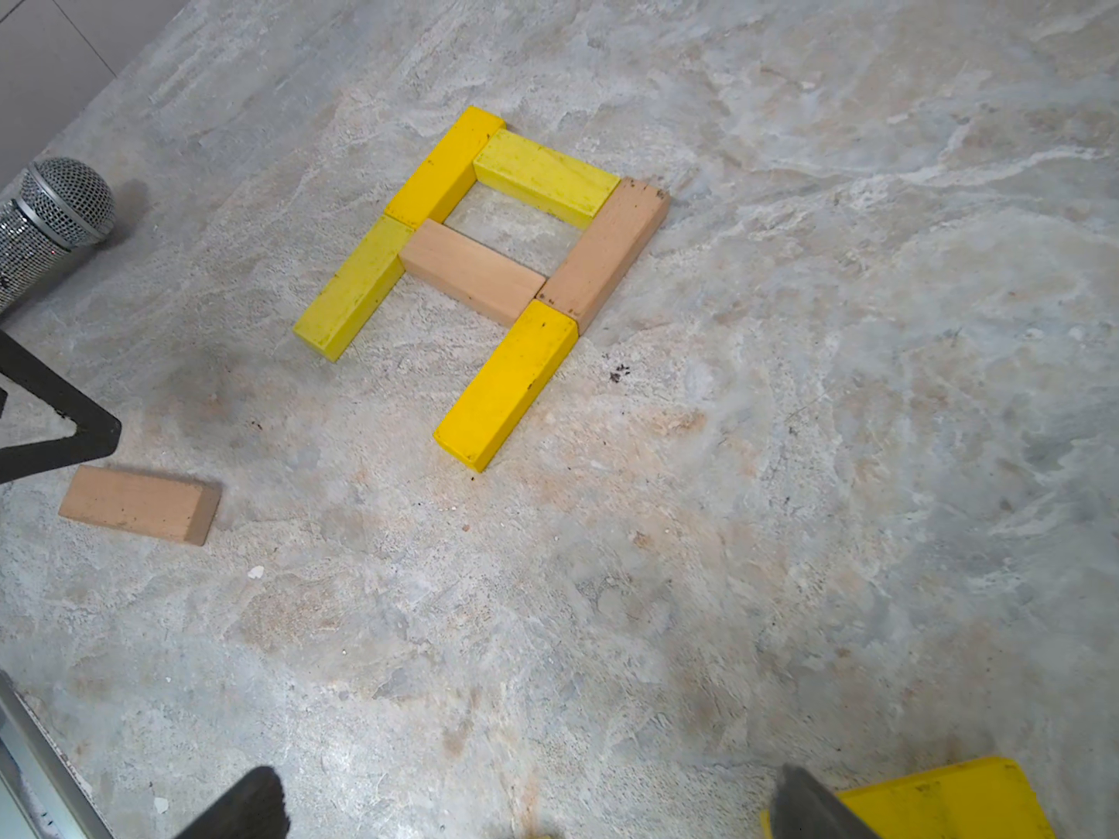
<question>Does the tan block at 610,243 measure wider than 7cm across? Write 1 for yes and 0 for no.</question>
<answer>0</answer>
